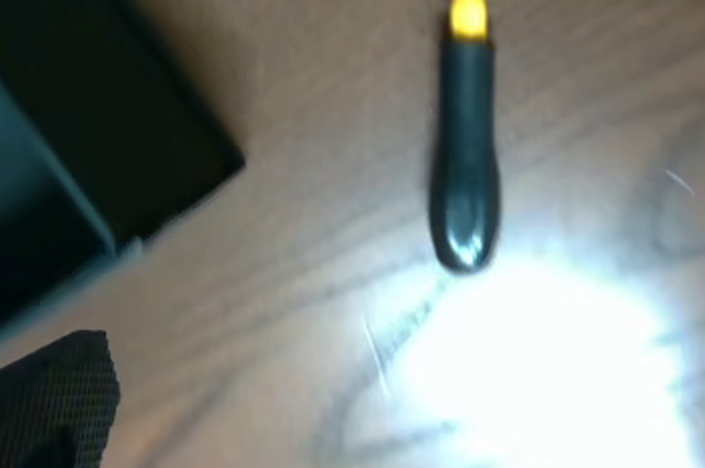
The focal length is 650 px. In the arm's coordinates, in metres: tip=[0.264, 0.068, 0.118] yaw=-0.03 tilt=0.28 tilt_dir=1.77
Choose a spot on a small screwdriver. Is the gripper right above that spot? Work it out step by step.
Small screwdriver: at (467, 173)
Spot straight below the gripper: (443, 206)
Offset right in the picture ≈ 0.008 m
Offset up in the picture ≈ 0.010 m
Picture right, in the arm's axes = (cos(yaw), sin(yaw)) = (cos(-0.03), sin(-0.03)) = (1.000, -0.030)
Picture up, in the arm's axes = (-sin(yaw), cos(yaw)) = (0.030, 1.000)
Move = offset right × picture right + offset up × picture up = 0.008 × (1.000, -0.030) + 0.010 × (0.030, 1.000) = (0.008, 0.010) m
Goal = tip + move = (0.264, 0.068) + (0.008, 0.010) = (0.272, 0.078) m
Length of the move = √(0.008² + 0.010²) = 0.013 m
Lined up (within 0.02 m)? 0.013 < 0.02, so yes
